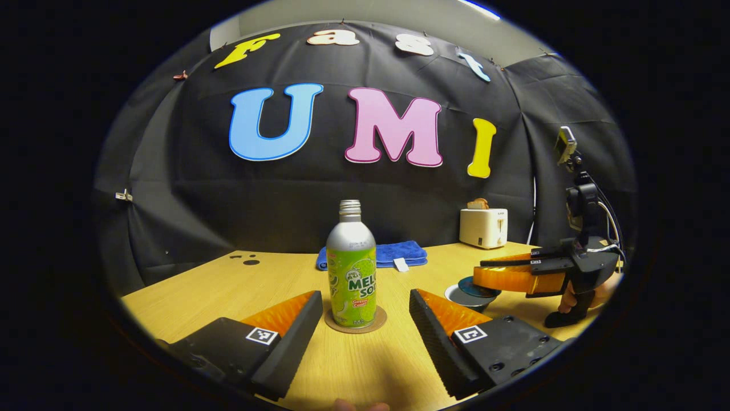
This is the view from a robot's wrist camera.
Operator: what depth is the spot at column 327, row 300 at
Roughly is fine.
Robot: About 0.30m.
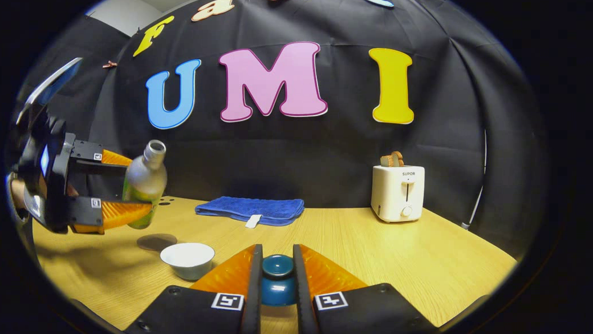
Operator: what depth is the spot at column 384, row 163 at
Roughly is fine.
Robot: About 0.50m.
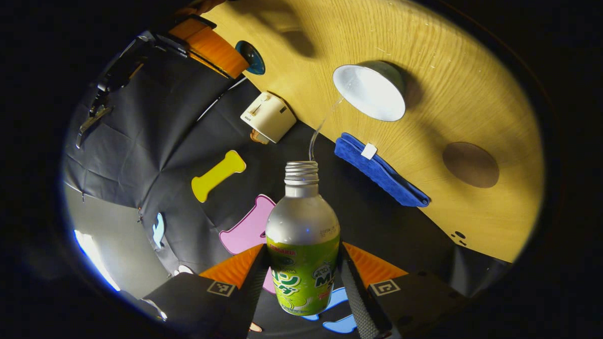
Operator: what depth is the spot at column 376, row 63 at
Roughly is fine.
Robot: About 0.10m.
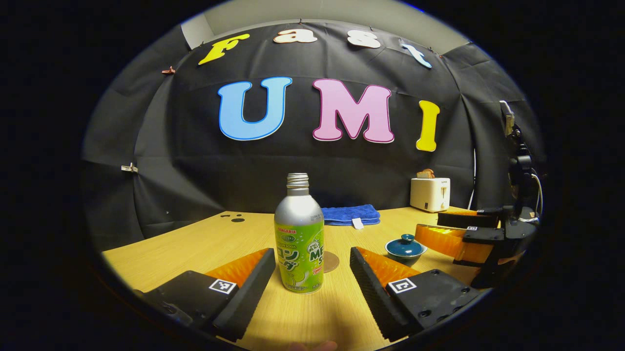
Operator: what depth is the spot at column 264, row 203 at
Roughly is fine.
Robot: About 0.63m.
